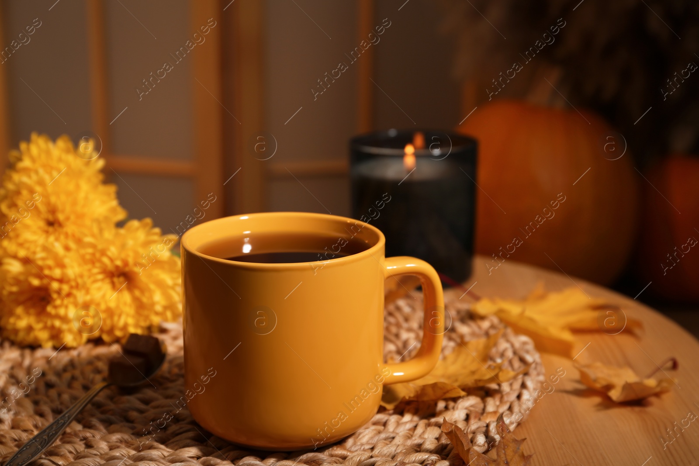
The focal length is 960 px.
Range to the blurred orange pumpkin at (553, 190) in centimetres?
Approximately 79.0 cm.
the orange ceramic mug further from lens than the dried autumn leaf at (553, 316)
Nope.
Quick one: the mug handle at (430, 319) or point (535, 60), which is farther out from the camera?
Point (535, 60).
In terms of depth, which comes first from the camera: the dark glass candle holder or point (298, 104)?
The dark glass candle holder.
